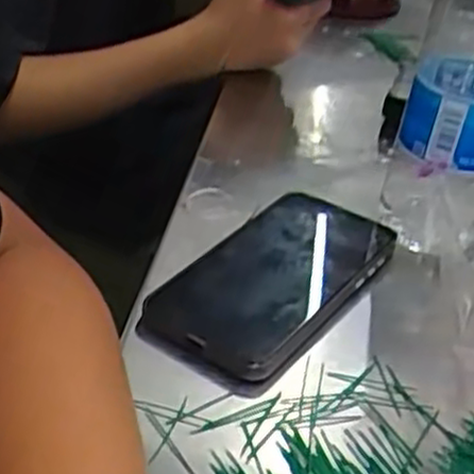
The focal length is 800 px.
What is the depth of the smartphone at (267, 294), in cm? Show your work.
Edges: (186, 361), (347, 210)
True size across the line of sight: about 12.6 cm
Apparent size = sqrt((347 - 186)^2 + (361 - 210)^2) = 221 px
Depth = focal length * true size / apparent size = 800 * 12.6 / 221 = 45.6 cm
